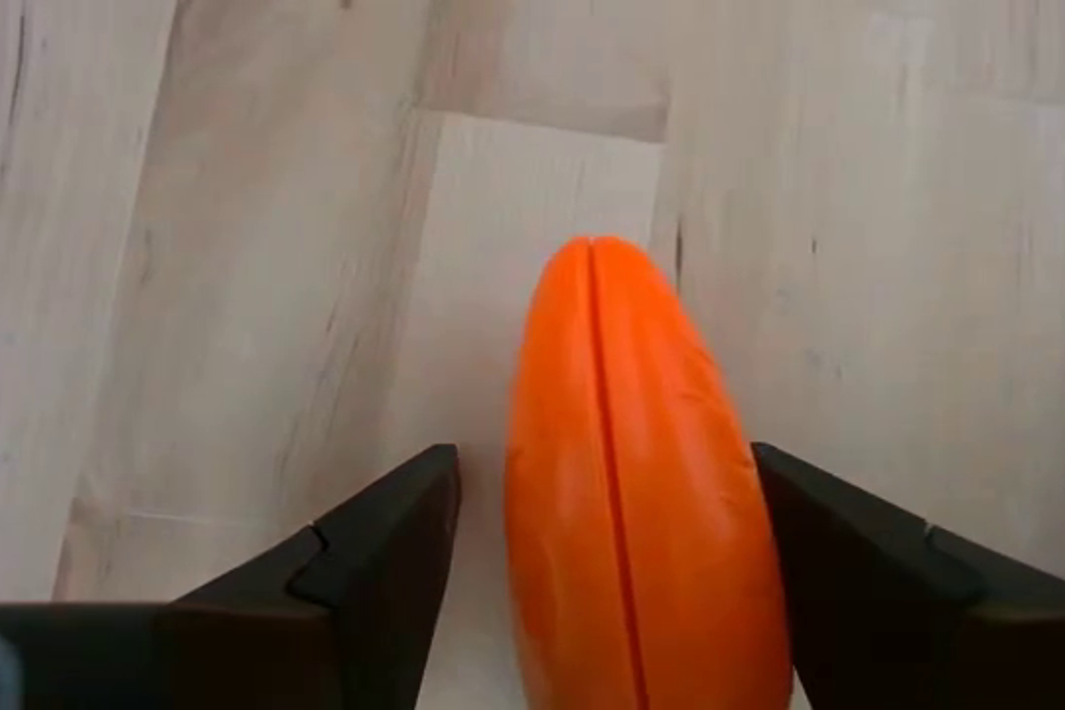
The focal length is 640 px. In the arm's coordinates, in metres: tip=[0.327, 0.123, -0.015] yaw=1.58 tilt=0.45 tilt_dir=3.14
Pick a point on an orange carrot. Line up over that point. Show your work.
Orange carrot: pixel (636, 496)
Where the gripper would land: (610, 469)
Offset right in the picture ≈ 0.000 m
Offset up in the picture ≈ -0.001 m
Picture right, in the arm's axes = (cos(yaw), sin(yaw)) = (cos(1.58), sin(1.58)) = (-0.009, 1.000)
Picture up, in the arm's axes = (-sin(yaw), cos(yaw)) = (-1.000, -0.009)
Move = offset right × picture right + offset up × picture up = 0.000 × (-0.009, 1.000) + (-0.001) × (-1.000, -0.009) = (0.001, 0.000) m
New position = tip + move = (0.327, 0.123) + (0.001, 0.000) = (0.328, 0.123) m
Length of the move = √(0.001² + 0.000²) = 0.001 m
Lined up before the move (within 0.02 m)? 0.001 < 0.02, so yes
